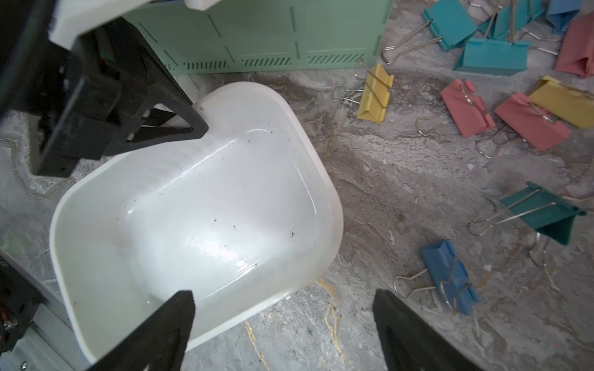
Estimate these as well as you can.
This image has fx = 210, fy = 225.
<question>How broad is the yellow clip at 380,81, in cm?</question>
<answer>Roughly 2.9 cm.</answer>
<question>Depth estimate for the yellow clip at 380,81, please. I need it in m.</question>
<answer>Roughly 0.217 m.</answer>
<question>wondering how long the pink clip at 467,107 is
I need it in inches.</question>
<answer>Roughly 2.0 in.</answer>
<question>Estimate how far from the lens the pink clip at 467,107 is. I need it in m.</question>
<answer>Roughly 0.196 m.</answer>
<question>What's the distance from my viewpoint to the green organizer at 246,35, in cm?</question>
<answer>Roughly 21.9 cm.</answer>
